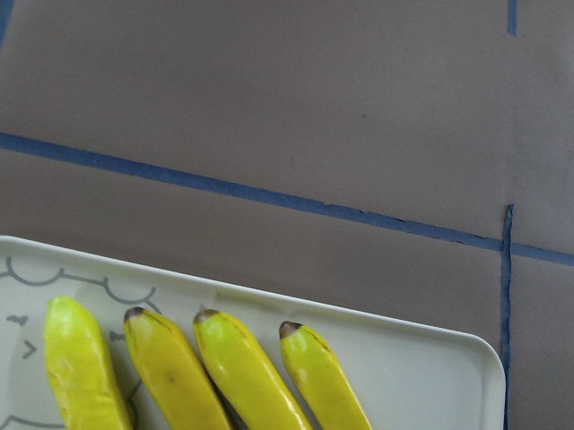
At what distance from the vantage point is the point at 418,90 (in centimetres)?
35.5

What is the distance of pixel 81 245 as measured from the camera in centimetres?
26.1

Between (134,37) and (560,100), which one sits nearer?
(134,37)

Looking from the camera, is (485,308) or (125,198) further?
(485,308)

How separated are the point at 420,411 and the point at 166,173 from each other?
24.8 cm

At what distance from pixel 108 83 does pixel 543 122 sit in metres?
0.377

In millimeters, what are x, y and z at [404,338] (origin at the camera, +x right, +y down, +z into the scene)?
(86, 90, 309)

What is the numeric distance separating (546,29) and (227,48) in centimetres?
32.6

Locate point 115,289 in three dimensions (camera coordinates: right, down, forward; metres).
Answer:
(-0.108, 0.045, 0.260)

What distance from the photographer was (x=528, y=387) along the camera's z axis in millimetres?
335

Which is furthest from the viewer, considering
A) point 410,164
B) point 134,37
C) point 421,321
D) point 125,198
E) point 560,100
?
point 560,100

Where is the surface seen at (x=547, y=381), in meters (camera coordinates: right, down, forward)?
(0.214, 0.135, 0.341)

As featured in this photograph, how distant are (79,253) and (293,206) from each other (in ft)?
0.473

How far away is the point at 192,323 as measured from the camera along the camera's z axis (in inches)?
10.63

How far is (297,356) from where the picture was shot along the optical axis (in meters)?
0.255

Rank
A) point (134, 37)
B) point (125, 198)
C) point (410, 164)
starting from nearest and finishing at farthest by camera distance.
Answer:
point (125, 198) → point (134, 37) → point (410, 164)

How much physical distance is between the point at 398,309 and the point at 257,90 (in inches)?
7.74

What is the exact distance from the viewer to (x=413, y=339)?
0.311 meters

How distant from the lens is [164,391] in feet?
0.741

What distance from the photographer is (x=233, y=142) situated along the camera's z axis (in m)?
0.301

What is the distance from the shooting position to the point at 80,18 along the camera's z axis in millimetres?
285

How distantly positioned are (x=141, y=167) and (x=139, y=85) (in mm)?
59

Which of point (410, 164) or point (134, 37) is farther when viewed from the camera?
point (410, 164)
